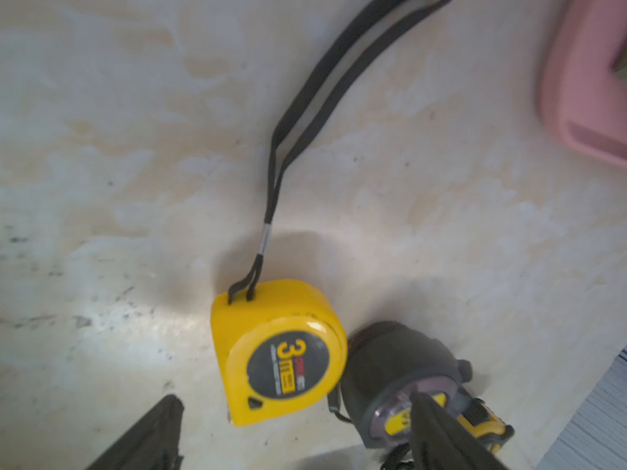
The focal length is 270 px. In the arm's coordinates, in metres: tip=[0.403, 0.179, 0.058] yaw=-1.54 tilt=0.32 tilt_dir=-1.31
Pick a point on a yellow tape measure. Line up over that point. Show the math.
Yellow tape measure: at (278, 352)
Going straight down, the gripper lands at: (289, 369)
Error right in the image ≈ -0.005 m
Error up in the image ≈ 0.008 m
Image right, in the arm's axes = (cos(yaw), sin(yaw)) = (cos(-1.54), sin(-1.54)) = (0.031, -1.000)
Image up, in the arm's axes = (-sin(yaw), cos(yaw)) = (1.000, 0.031)
Move = error right × image right + error up × image up = -0.005 × (0.031, -1.000) + 0.008 × (1.000, 0.031) = (0.008, 0.005) m
Target = tip + move = (0.403, 0.179) + (0.008, 0.005) = (0.411, 0.184) m
Length of the move = √(0.008² + 0.005²) = 0.009 m
Already lined up (within 0.02 m)? 0.009 < 0.02, so yes
